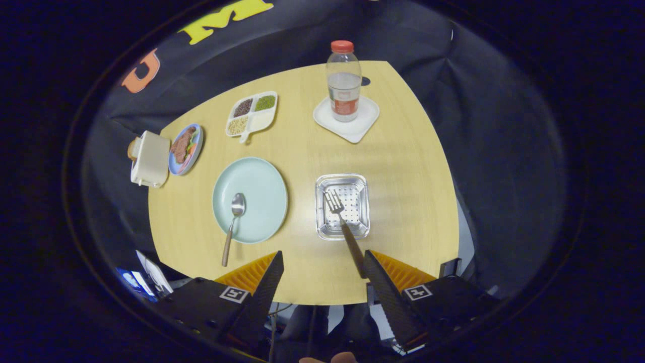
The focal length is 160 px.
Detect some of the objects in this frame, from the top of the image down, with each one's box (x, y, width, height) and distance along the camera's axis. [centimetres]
1. plastic bottle: [327, 40, 35, 82]; 20.3 cm
2. white divided dish: [225, 91, 53, 53]; 37.4 cm
3. white divided dish: [313, 95, 67, 49]; 33.9 cm
4. light blue round plate: [212, 157, 76, 87]; 33.7 cm

